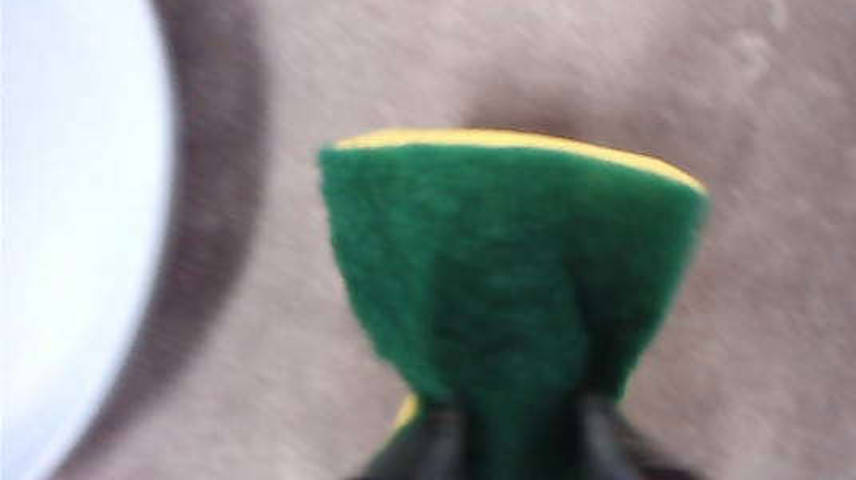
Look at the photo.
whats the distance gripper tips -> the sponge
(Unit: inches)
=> 1.1 in
